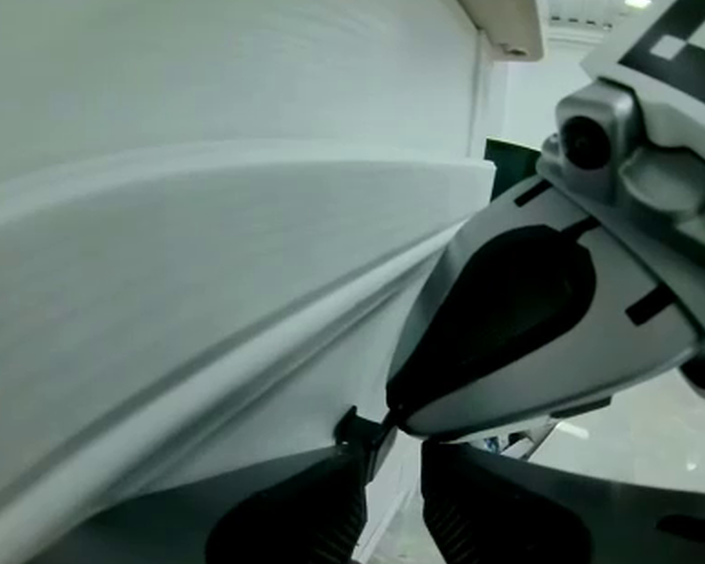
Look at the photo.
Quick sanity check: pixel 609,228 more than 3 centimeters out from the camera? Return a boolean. True
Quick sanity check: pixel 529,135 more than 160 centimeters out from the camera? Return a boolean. True
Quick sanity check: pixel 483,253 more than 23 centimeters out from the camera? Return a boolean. False
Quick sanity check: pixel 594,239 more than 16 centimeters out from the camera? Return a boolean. False
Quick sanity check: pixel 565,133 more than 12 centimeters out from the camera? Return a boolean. False
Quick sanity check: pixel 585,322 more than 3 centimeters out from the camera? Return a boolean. True
